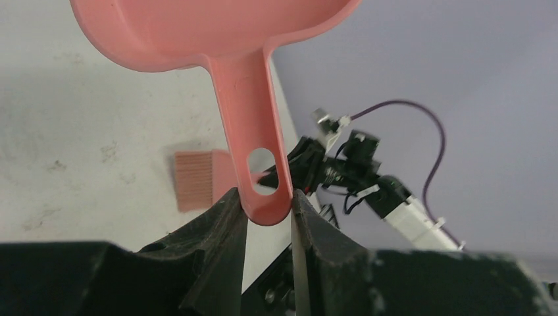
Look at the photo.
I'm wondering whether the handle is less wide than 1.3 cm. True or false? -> False.
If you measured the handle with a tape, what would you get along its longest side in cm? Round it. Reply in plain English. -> About 8 cm.
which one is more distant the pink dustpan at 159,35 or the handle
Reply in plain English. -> The pink dustpan lies farther out.
